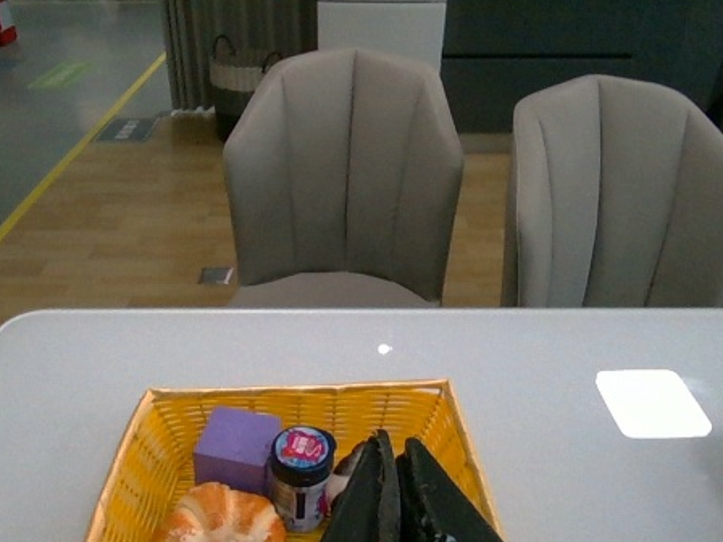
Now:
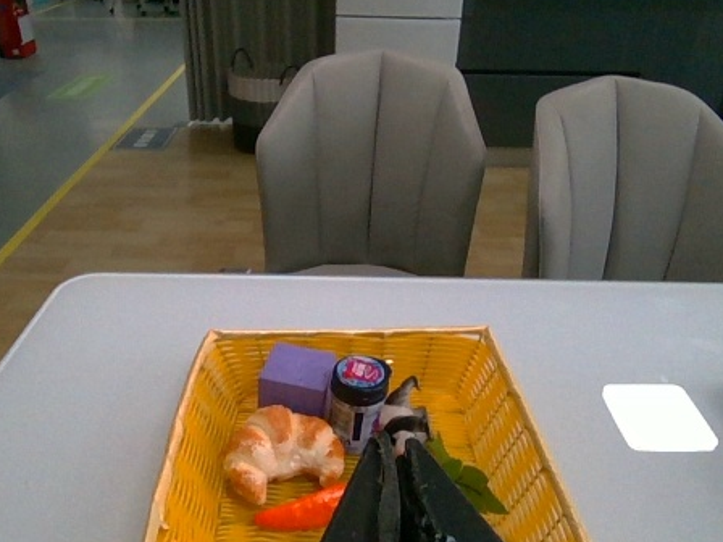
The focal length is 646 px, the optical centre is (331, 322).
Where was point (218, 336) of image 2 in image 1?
[156, 395]
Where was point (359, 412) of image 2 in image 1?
[300, 492]
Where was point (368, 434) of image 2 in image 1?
[313, 512]
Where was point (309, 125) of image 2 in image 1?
[278, 131]
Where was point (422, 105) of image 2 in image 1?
[396, 109]
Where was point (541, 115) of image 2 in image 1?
[519, 121]
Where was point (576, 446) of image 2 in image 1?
[543, 512]
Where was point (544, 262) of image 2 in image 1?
[523, 277]
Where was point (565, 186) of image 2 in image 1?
[546, 196]
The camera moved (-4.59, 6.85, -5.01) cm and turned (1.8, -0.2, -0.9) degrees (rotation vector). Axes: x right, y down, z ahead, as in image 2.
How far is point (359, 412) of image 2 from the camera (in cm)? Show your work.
In image 1: (300, 492)
Lens distortion: small
Without the rotation = (300, 492) rotated by (-1.8, 0.2, 0.9) degrees = (299, 513)
Shift in y = 513 - 412 = 101 px
Pixels from centre = 513 - 322 = 191 px
Depth = (focal length · move down - pixels from centre · move ahead) / shift = (646 · 6.85 - 191 · (-5.01)) / 101 = (4425.1 - (-956.91)) / 101 = 5382.01 / 101 = 53.3 cm
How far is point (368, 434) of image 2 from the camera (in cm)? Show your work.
In image 1: (313, 512)
Lens distortion: small
Without the rotation = (313, 512) rotated by (-1.8, 0.2, 0.9) degrees = (312, 534)
Shift in y = 534 - 434 = 100 px
Pixels from centre = 534 - 322 = 212 px
Depth = (focal length · move down - pixels from centre · move ahead) / shift = (646 · 6.85 - 212 · (-5.01)) / 100 = (4425.1 - (-1062.12)) / 100 = 5487.22 / 100 = 54.9 cm
